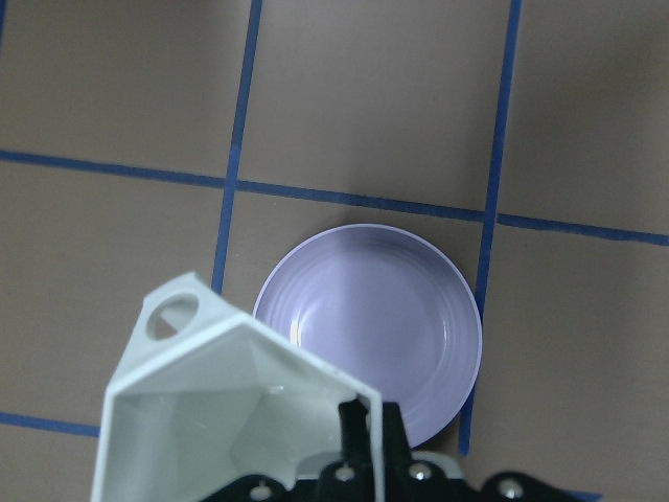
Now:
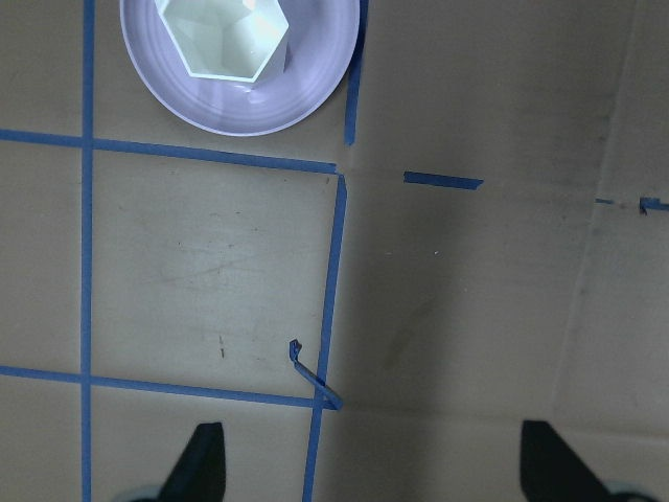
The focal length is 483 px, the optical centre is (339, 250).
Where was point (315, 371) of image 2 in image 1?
out of view
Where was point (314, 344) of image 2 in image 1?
out of view
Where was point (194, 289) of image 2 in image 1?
out of view
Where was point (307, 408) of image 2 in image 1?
out of view
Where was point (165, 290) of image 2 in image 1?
out of view
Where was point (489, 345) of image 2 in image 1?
out of view
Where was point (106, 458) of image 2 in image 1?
out of view
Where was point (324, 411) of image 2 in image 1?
out of view
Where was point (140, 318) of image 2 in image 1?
out of view
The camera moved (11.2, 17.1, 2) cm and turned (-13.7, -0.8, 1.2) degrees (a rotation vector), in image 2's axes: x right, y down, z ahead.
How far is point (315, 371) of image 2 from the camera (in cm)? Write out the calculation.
Match in image 1: out of view, so can't triangulate
Depth by eye ≈ 49.5 cm
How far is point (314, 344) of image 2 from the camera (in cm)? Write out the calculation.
Match in image 1: out of view, so can't triangulate
Depth by eye ≈ 48.9 cm
